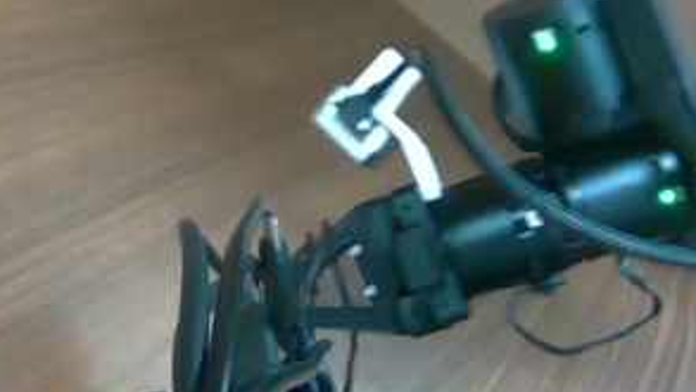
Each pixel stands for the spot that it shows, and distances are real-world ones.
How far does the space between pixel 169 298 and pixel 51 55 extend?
23.3cm

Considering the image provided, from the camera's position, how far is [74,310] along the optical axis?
452 millimetres

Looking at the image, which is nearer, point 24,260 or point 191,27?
point 24,260

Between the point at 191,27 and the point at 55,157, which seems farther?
the point at 191,27

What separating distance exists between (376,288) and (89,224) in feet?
0.735

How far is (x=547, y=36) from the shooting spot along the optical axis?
1.124 feet

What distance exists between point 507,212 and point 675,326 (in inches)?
22.04

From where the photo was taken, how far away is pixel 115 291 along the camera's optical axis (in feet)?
1.571

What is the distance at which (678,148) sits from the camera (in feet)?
1.142

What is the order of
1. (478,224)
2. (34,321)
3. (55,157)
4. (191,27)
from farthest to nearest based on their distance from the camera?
(191,27) → (55,157) → (34,321) → (478,224)

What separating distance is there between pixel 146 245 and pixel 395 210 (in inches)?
8.65

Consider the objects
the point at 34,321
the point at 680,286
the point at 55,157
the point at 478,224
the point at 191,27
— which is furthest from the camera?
the point at 680,286

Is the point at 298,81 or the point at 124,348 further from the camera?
the point at 298,81

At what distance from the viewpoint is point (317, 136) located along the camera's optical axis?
2.360 feet

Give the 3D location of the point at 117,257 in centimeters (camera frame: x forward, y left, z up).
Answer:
(49.6, 15.3, -4.1)

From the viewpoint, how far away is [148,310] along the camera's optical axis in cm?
48.5

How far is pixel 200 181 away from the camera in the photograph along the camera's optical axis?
0.591 m

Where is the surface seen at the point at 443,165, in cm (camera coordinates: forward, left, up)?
(81.0, -9.1, 3.2)

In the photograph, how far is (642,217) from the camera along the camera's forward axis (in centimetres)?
35.9

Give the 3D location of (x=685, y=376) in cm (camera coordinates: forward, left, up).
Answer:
(79.9, -31.0, -16.9)

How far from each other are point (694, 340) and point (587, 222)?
56.8 cm

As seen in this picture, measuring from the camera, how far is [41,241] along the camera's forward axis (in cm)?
46.9

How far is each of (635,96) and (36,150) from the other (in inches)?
14.78
